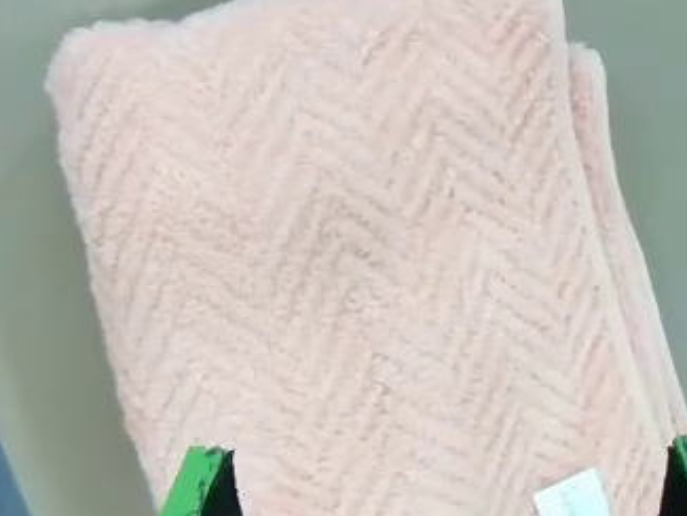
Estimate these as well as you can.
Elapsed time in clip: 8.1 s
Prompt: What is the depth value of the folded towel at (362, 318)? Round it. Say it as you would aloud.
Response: Twenty-six centimetres.

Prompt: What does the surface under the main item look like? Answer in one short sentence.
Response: It is a plain, smooth, grey-green surface.

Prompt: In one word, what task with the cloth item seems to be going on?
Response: Folding

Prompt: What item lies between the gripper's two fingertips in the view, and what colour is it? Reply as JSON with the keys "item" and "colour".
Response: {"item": "towel", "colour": "pale pink"}

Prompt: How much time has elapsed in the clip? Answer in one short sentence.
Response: The elapsed time is 8.1 s.

